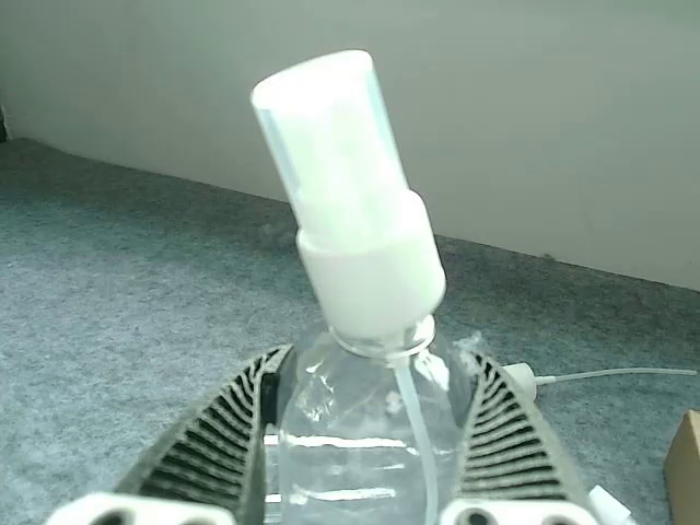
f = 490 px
Input: I need to know: is point (73, 120) nearer the camera than point (668, 333) is? Reply YES or NO.
Output: NO
Input: Is point (357, 83) nearer the camera than point (493, 24), or is it the reverse?
Output: point (357, 83)
Input: At what distance from the camera does point (517, 312) appear?
Output: 38.7 centimetres
